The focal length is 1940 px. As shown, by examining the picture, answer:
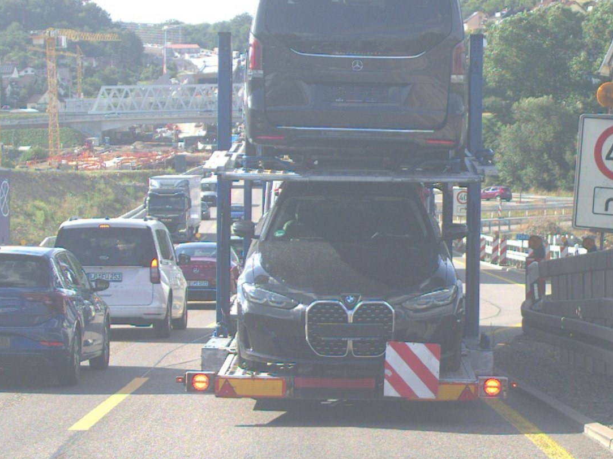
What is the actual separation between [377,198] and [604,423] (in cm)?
307

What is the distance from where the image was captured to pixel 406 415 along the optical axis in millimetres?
16217

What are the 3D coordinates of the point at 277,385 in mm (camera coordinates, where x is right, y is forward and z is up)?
(-223, 14976, -1197)

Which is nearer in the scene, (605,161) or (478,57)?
(478,57)

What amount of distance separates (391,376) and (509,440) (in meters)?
2.32

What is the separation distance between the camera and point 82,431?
14956 mm

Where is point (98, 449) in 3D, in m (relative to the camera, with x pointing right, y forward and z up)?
(-1.46, 13.59, -1.54)

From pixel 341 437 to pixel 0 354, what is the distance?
5.47 m

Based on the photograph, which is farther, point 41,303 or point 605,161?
point 605,161

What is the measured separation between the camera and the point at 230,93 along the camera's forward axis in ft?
60.3

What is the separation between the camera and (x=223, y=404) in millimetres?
17622

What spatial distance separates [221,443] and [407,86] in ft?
11.0

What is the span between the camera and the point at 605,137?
27108mm

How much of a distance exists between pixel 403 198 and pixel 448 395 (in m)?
2.56

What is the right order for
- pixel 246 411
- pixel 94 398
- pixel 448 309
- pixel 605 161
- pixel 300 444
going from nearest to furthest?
pixel 300 444 < pixel 448 309 < pixel 246 411 < pixel 94 398 < pixel 605 161

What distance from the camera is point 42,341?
62.7 feet

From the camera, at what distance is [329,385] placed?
48.9 feet

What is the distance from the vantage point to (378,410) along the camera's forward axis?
664 inches

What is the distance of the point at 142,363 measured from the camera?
23579 mm

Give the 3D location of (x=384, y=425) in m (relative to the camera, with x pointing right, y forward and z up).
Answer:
(0.61, 15.18, -1.53)

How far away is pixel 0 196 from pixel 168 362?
154 ft

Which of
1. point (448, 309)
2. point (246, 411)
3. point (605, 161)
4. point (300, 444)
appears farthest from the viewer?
point (605, 161)
